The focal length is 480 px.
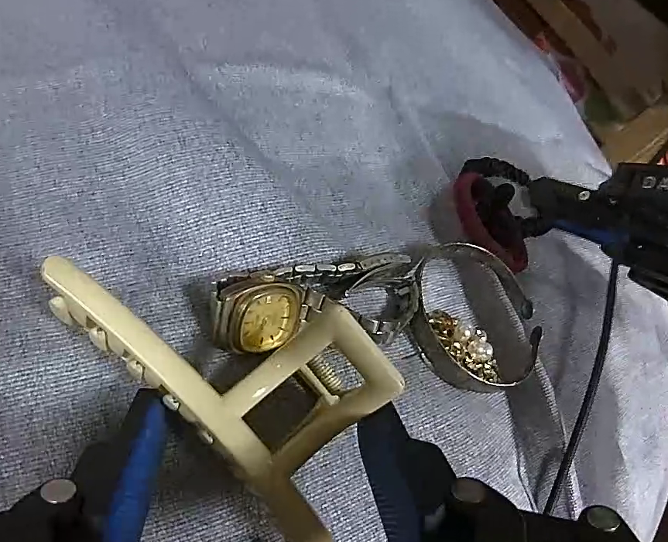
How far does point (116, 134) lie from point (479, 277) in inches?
6.25

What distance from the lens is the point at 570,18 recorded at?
23.35 inches

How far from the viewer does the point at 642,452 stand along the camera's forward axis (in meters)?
0.23

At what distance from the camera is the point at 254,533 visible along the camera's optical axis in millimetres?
116

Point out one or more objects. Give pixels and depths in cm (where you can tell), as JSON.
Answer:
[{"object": "gold watch", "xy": [265, 317], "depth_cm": 13.8}, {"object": "maroon hair tie", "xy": [481, 220]}]

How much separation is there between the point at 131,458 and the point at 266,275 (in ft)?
0.24

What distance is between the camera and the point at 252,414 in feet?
0.42

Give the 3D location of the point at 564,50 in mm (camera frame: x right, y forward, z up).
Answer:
(401, 671, 363)

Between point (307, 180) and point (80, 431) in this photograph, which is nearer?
point (80, 431)

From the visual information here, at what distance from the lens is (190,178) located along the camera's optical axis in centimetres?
15.8

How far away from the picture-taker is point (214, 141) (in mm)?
170

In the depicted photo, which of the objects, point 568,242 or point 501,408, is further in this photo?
point 568,242

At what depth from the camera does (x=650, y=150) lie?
1.707 feet

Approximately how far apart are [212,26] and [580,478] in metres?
0.28

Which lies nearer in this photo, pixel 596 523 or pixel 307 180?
pixel 596 523

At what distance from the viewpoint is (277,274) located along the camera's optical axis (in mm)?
147

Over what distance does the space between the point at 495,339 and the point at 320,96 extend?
136 mm

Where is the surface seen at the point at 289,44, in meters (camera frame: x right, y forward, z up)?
(-0.020, 0.228, 0.119)
